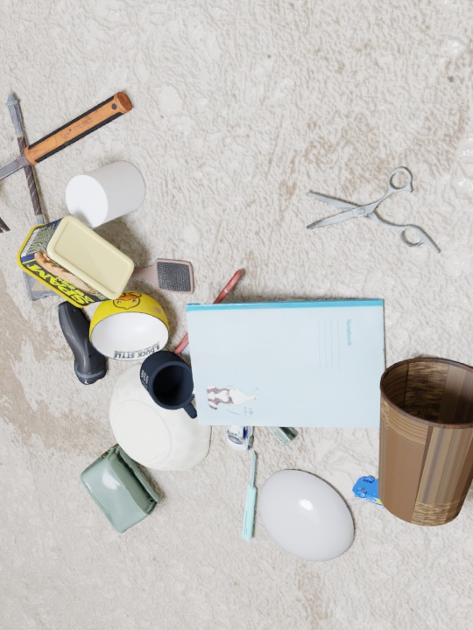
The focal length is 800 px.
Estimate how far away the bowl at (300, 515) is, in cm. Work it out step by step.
Edges: (258, 515), (351, 515)
Actual size across the view ≈ 13.5 cm
Apparent size = 351 - 258 = 93 px
Depth = focal length * actual size / apparent size = 800 * 13.5 / 93 = 116.1 cm
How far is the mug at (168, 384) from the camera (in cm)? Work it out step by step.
Edges: (168, 350), (168, 409)
Actual size across the view ≈ 8.6 cm
Apparent size = 409 - 350 = 59 px
Depth = focal length * actual size / apparent size = 800 * 8.6 / 59 = 116.6 cm
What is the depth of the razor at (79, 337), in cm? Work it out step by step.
Edges: (61, 302), (97, 380)
Actual size across the view ≈ 13.9 cm
Apparent size = sqrt((97 - 61)^2 + (380 - 302)^2) = 86 px
Depth = focal length * actual size / apparent size = 800 * 13.9 / 86 = 129.3 cm
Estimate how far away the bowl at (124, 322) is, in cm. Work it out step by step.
Edges: (89, 327), (168, 327)
Actual size across the view ≈ 11.8 cm
Apparent size = 168 - 89 = 79 px
Depth = focal length * actual size / apparent size = 800 * 11.8 / 79 = 119.5 cm
